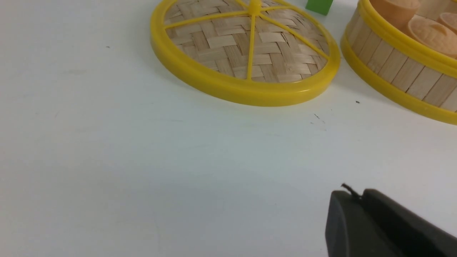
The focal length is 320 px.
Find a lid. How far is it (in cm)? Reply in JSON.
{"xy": [246, 50], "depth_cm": 32.5}
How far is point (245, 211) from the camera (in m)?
0.228
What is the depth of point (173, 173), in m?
0.238
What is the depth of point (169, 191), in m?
0.228
